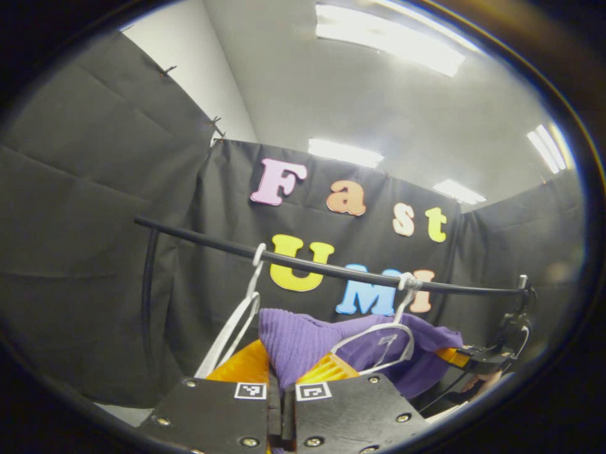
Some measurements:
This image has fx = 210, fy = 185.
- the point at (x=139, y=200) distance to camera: 2.3 ft.
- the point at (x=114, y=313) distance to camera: 1.7 ft.
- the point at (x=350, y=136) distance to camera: 10.5 ft.
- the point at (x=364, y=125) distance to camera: 9.2 ft.
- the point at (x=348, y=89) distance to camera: 6.7 ft.
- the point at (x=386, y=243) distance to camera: 4.0 ft.
